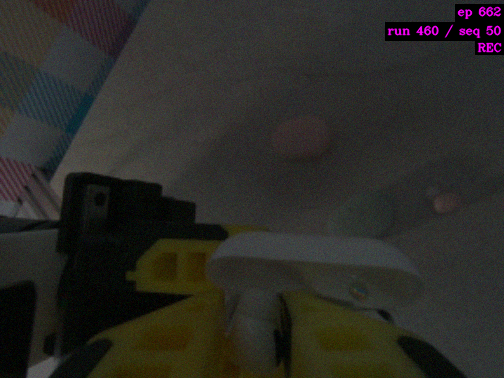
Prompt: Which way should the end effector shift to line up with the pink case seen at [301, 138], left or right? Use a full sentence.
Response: Aligning the TCP with the pink case seen at [301, 138] requires a shift to the right.

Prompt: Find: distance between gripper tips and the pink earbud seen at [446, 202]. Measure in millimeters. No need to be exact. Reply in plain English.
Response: Straight-line range from the fingertips to the pink earbud seen at [446, 202]: 230mm.

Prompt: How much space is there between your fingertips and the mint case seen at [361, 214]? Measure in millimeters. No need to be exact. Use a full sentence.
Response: The gap from the gripper tips to the mint case seen at [361, 214] is around 202mm.

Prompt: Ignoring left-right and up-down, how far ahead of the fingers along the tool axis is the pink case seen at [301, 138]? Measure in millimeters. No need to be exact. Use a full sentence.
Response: The along-axis distance from the fingertips to the pink case seen at [301, 138] works out to 240mm.

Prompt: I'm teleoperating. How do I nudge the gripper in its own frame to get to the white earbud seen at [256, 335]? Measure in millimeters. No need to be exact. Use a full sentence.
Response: For the tool tip to get to the white earbud seen at [256, 335], move it 1mm to the right, 3mm down and 8mm back.

